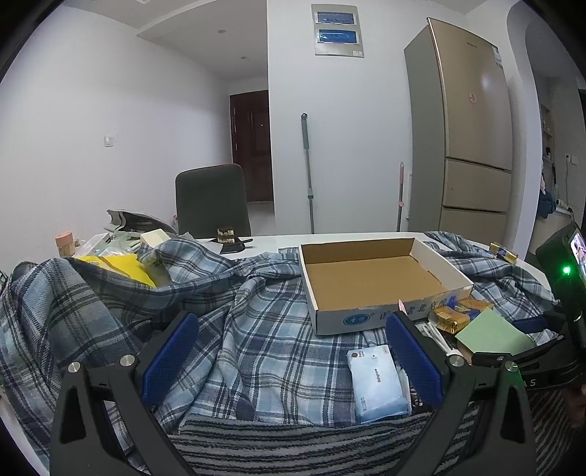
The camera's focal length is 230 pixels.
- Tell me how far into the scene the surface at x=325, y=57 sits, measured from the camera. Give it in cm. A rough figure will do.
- It's 109 cm away.
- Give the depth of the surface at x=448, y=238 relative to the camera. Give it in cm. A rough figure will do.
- Estimated at 50 cm.
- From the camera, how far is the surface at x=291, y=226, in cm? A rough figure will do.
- Approximately 158 cm.
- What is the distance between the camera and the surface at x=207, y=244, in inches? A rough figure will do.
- The depth is 17 in.
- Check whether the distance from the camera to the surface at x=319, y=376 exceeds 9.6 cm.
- yes
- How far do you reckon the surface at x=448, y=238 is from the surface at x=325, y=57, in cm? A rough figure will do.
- I'd say 138 cm.
